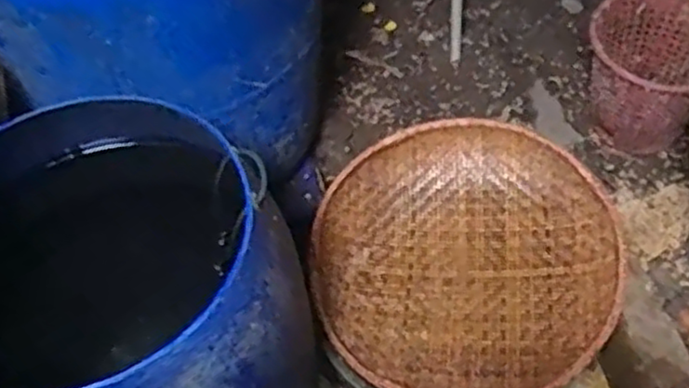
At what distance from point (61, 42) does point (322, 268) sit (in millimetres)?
580

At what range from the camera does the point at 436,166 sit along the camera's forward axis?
1.44 m

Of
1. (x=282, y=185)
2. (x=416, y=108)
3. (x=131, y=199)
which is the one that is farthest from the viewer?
(x=416, y=108)

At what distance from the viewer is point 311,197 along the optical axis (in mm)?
1543

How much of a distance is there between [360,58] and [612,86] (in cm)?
62.3

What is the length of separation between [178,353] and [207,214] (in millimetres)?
503

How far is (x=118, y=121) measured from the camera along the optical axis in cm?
103.6

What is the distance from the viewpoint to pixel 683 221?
4.931 ft

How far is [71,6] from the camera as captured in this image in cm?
99.6

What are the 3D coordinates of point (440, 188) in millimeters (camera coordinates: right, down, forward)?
(189, -11, 1435)

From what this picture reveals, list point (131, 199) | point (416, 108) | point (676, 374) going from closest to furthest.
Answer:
point (131, 199), point (676, 374), point (416, 108)

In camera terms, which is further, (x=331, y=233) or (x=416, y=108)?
(x=416, y=108)

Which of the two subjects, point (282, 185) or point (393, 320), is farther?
point (282, 185)

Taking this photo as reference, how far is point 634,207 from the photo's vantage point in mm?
1539

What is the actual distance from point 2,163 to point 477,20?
4.067 feet

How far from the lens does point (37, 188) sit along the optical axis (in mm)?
1116

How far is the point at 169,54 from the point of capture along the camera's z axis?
3.641 feet

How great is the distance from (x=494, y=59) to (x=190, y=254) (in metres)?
0.93

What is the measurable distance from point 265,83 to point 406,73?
64.1cm

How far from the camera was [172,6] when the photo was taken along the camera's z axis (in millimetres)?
1046

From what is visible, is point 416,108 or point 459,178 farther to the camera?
point 416,108

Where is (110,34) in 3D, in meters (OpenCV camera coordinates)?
(-0.329, -0.224, 1.047)

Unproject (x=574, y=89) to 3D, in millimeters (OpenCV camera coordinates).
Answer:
(555, -252, 1747)
